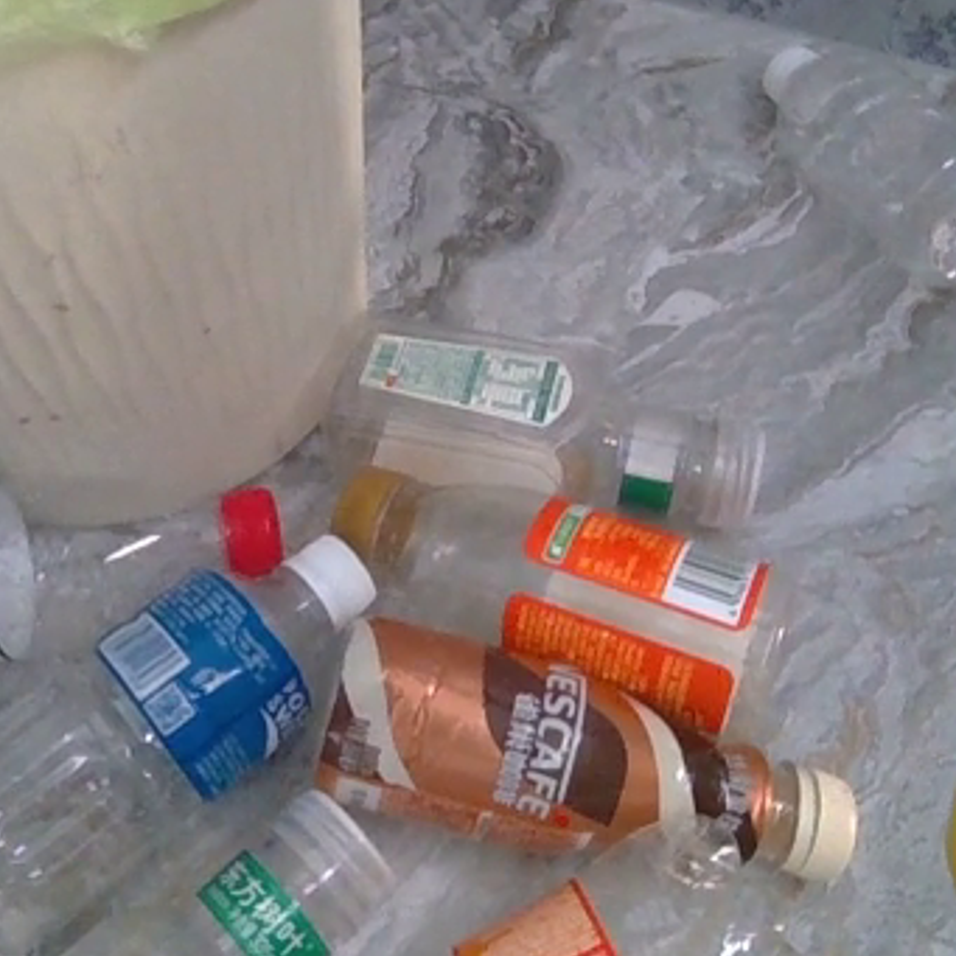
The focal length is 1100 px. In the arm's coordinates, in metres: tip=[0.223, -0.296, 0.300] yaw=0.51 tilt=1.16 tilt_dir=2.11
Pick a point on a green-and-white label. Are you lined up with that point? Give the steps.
Green-and-white label: at (262, 915)
Spot straight below the gripper: below the image
Offset right in the image ~ -0.056 m
Offset up in the image ~ 0.055 m
Image right, in the arm's axes = (cos(yaw), sin(yaw)) = (cos(0.51), sin(0.51)) = (0.873, 0.488)
Image up, in the arm's axes = (-sin(yaw), cos(yaw)) = (-0.488, 0.873)
Move = offset right * image right + offset up * image up = -0.056 * (0.873, 0.488) + 0.055 * (-0.488, 0.873) = (-0.076, 0.021) m
New position = tip + move = (0.223, -0.296) + (-0.076, 0.021) = (0.147, -0.275) m
Length of the move = sqrt((-0.076)**2 + 0.021**2) = 0.079 m
Lined up (within 0.02 m)? 0.079 >= 0.02, so no
